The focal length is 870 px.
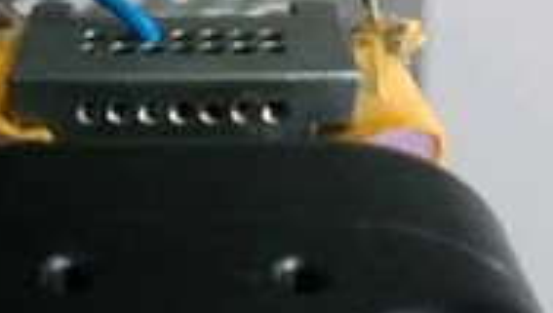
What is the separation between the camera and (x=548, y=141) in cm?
38.0

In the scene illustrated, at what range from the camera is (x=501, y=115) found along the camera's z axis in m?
0.373

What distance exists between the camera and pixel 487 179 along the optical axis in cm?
38.2

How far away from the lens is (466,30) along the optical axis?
1.175ft

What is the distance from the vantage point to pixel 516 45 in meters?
0.363

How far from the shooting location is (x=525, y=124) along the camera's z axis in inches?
14.78

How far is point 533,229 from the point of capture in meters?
0.394

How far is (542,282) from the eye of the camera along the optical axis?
0.404m
